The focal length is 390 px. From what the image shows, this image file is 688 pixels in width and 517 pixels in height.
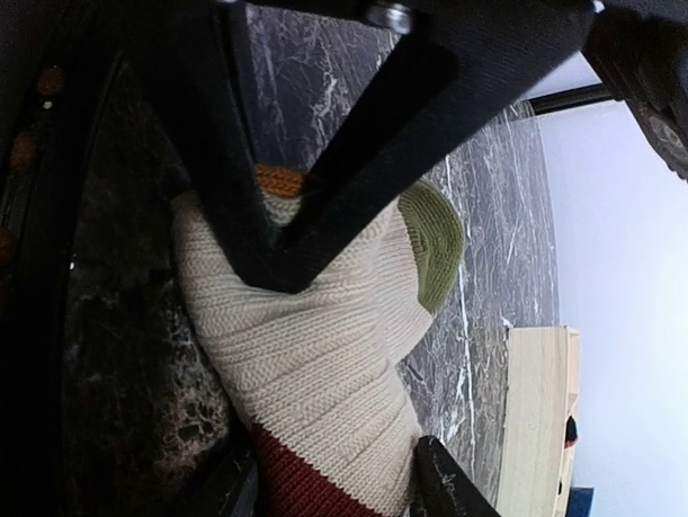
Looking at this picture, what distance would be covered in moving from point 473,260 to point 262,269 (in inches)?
7.68

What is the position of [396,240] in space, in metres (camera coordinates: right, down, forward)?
(0.020, -0.007, 0.144)

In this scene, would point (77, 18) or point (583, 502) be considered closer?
point (77, 18)

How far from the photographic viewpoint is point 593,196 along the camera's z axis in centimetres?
62.0

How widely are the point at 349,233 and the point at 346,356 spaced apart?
1.09 inches

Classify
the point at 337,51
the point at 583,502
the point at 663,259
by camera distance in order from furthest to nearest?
the point at 663,259
the point at 583,502
the point at 337,51

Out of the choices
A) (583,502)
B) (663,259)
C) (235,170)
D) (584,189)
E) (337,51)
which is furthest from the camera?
(584,189)

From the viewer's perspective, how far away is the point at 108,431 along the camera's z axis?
66 mm

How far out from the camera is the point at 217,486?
0.214 ft

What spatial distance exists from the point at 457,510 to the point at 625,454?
27.87 inches

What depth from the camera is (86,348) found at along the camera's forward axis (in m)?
0.07

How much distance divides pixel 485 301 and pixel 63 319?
252mm

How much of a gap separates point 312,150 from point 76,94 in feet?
0.26

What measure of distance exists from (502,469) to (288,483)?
28.7 cm

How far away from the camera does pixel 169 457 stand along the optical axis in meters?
0.08

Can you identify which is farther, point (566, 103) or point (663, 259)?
point (566, 103)

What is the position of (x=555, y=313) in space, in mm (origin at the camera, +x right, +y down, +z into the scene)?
(346, 89, 562)

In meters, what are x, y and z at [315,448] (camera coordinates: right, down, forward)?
(-0.006, 0.040, 0.075)

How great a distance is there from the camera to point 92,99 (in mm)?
70

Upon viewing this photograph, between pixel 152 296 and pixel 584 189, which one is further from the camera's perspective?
pixel 584 189

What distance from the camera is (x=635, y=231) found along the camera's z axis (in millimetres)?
560

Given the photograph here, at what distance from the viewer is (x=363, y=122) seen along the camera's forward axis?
0.08 metres

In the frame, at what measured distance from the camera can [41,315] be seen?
59 millimetres
